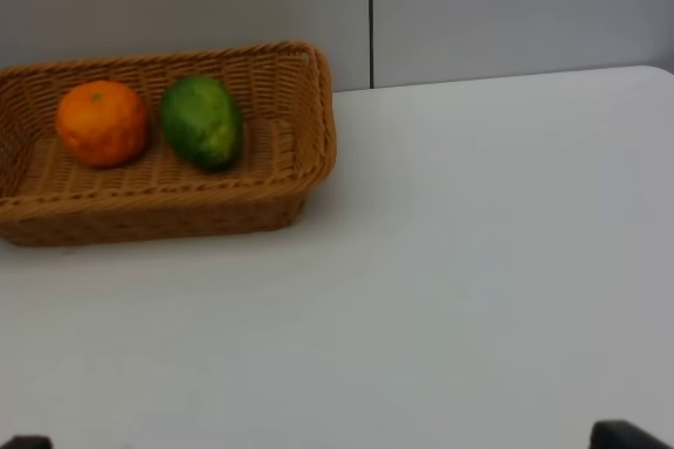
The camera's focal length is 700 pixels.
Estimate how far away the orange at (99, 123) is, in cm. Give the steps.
Physical size ≈ 7.2 cm
Endpoints: (56, 123), (146, 123)
Size in the image = 146 - 56 = 90 px
Depth = focal length × physical size / size in the image = 700 × 7.2 / 90 = 56.0 cm
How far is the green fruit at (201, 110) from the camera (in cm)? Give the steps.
Physical size ≈ 7.6 cm
Endpoints: (201, 76), (201, 167)
Size in the image = 167 - 76 = 91 px
Depth = focal length × physical size / size in the image = 700 × 7.6 / 91 = 58.5 cm
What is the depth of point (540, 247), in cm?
50.3
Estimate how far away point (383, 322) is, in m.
0.467
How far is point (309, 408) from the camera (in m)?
0.423
